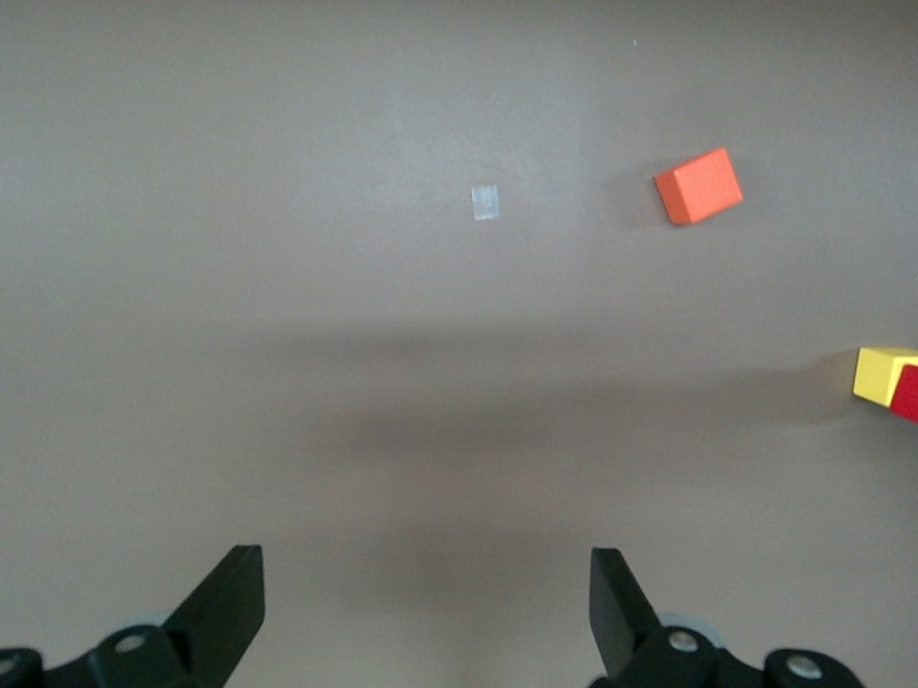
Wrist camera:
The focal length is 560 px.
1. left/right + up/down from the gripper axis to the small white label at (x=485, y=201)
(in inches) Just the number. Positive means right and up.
1.2, 6.7
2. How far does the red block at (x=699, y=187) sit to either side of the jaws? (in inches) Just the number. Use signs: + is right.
8.5
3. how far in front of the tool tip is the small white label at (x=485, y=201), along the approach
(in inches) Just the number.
14.7
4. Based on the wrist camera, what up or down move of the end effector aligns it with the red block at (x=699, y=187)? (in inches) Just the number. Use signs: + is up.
7.0
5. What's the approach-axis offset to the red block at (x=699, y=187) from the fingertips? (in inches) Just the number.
13.3
